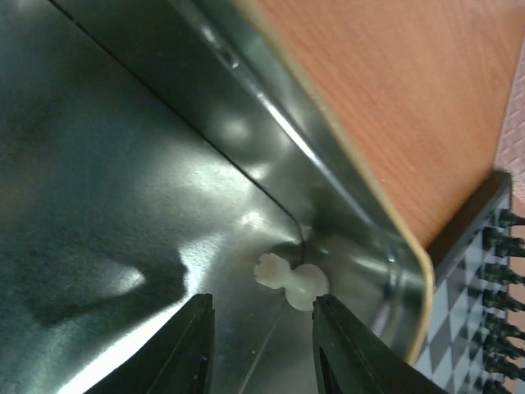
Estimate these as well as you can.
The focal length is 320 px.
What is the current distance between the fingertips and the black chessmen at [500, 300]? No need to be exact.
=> 0.32 m
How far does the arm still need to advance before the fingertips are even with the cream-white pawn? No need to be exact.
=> 0.02 m
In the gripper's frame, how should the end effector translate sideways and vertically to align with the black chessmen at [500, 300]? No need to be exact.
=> 0.23 m to the right and 0.15 m down
